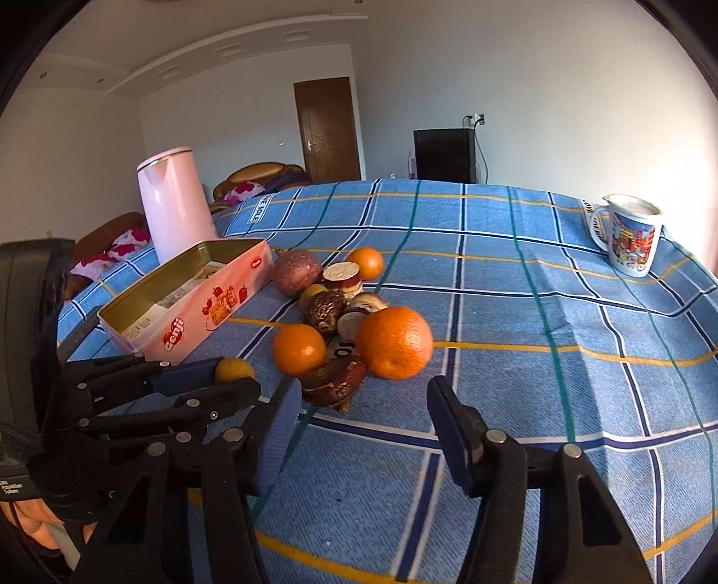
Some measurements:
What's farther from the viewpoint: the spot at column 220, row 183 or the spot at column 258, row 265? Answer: It's the spot at column 220, row 183.
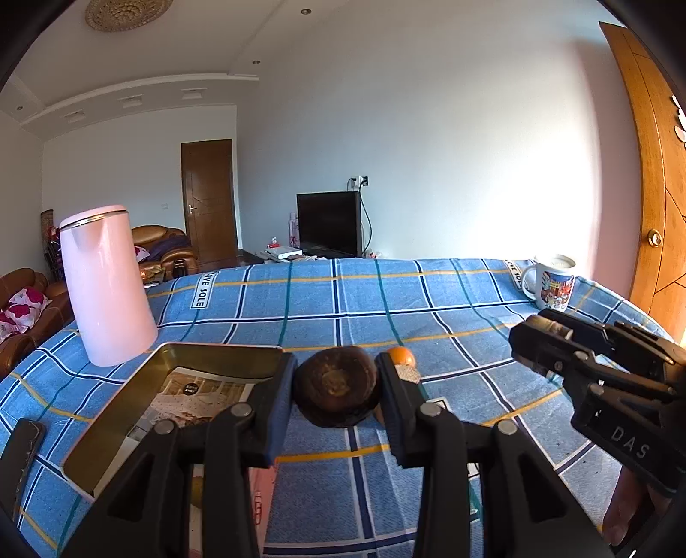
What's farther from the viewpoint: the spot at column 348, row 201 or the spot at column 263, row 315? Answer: It's the spot at column 348, row 201.
